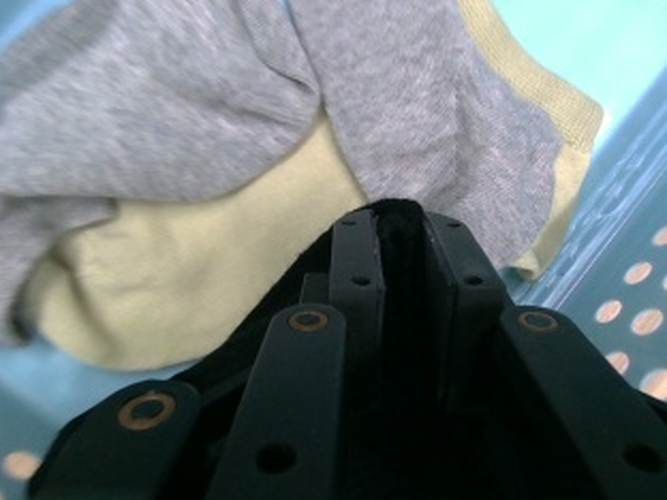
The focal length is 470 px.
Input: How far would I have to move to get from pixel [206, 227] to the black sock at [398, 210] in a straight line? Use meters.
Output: About 0.060 meters apart.
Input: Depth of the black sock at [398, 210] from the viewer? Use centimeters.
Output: The camera is 12.4 centimeters from the black sock at [398, 210].
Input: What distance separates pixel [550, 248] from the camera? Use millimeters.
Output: 149 millimeters from the camera.
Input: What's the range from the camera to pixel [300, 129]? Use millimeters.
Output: About 142 millimeters from the camera.
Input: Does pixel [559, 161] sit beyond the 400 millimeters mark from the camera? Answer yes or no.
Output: no
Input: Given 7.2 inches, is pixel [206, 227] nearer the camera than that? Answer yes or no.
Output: yes
